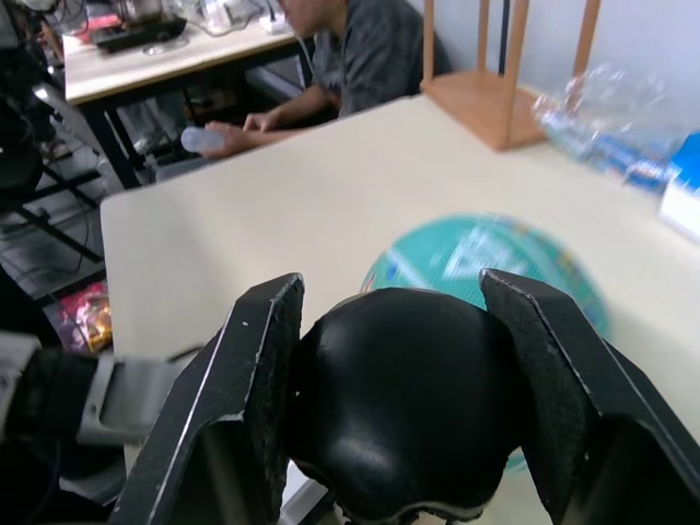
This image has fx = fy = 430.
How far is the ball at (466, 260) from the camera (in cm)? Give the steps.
Physical size ≈ 13.5 cm
Edges: (391, 246), (594, 284)
Size in pixels = √((594 - 391)² + (284 - 246)²) = 207 px
Depth = focal length × physical size / size in pixels = 430 × 13.5 / 207 = 28.0 cm
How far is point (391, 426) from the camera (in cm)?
6.8
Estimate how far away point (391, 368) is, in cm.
7.3
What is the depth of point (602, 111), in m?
0.629
